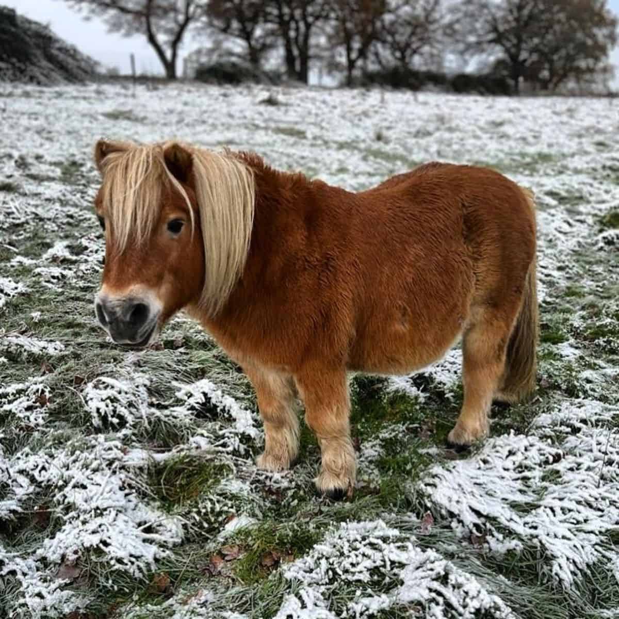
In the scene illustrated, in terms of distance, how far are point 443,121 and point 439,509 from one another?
14577mm

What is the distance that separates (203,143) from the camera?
11.2 m

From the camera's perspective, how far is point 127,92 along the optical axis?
17375 millimetres

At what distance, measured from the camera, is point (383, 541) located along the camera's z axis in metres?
2.55

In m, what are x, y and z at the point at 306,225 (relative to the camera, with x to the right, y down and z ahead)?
(-0.01, -0.42, 2.68)

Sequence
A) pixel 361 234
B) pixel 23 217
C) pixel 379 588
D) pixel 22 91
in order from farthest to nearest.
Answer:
1. pixel 22 91
2. pixel 23 217
3. pixel 361 234
4. pixel 379 588

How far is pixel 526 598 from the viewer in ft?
7.81

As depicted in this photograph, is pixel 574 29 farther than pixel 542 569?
Yes

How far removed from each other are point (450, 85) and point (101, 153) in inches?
1112

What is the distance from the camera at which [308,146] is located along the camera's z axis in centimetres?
1154

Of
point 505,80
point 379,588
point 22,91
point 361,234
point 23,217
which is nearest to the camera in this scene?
point 379,588

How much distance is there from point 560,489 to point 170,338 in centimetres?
302

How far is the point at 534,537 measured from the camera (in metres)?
2.65

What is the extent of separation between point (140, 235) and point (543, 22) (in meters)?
34.1

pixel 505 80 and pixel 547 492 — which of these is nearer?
pixel 547 492

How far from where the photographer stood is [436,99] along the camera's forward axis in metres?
20.3

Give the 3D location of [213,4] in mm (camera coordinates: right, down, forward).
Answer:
(-4916, -15649, 27219)

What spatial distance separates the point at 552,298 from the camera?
5.32m

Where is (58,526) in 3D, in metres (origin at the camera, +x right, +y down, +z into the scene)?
(-1.28, 1.11, 2.71)

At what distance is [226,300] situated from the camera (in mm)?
2555

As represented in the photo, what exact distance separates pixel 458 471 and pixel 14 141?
940 centimetres

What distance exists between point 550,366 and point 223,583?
2928 millimetres
